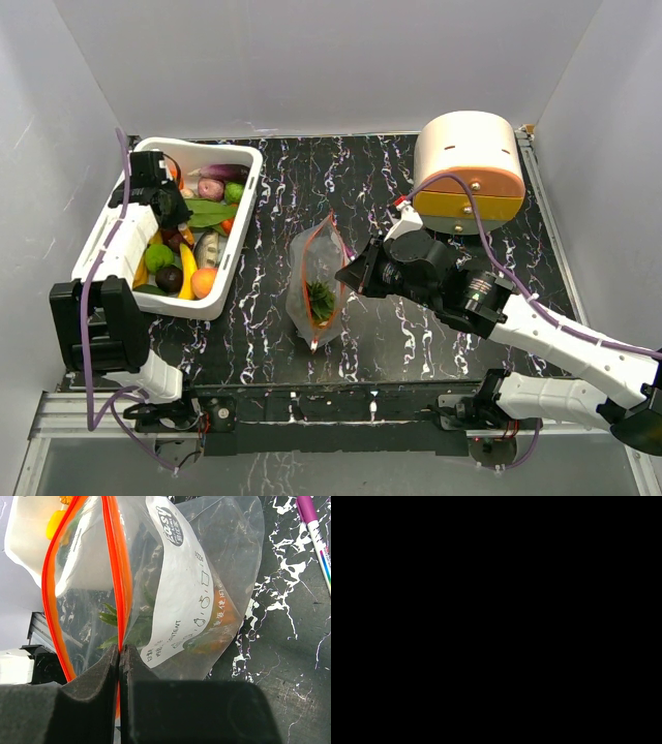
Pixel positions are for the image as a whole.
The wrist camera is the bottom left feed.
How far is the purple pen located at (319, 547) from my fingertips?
0.270 metres.
